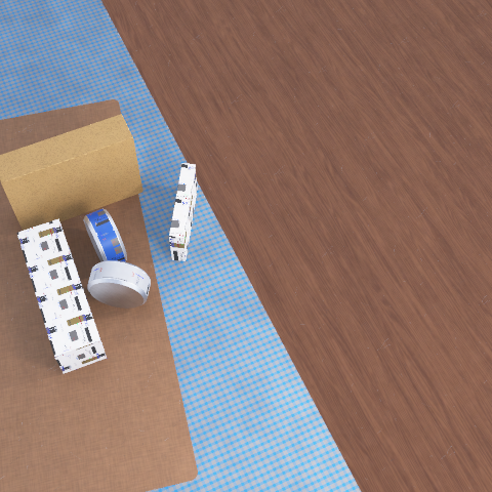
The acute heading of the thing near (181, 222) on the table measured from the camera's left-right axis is 84°.
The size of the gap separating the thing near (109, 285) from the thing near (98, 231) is 12 mm.
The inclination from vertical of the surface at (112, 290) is 0°.
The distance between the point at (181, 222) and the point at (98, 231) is 119 mm.
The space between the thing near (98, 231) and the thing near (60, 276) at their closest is 33 mm.
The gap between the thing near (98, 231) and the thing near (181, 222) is 64 mm.
